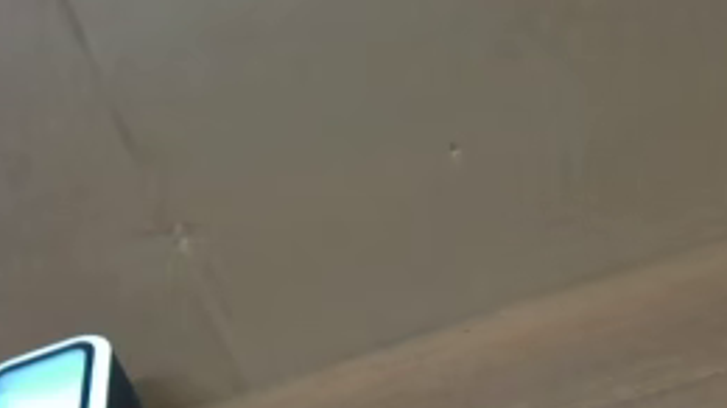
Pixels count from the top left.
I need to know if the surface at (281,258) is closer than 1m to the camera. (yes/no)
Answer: yes
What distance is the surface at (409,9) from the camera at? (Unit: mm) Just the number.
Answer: 583
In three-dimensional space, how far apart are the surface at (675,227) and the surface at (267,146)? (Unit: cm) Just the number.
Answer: 28.2
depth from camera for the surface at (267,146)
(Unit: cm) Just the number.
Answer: 61.4
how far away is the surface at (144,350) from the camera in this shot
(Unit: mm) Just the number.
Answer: 662
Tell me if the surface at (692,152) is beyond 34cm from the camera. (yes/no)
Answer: yes
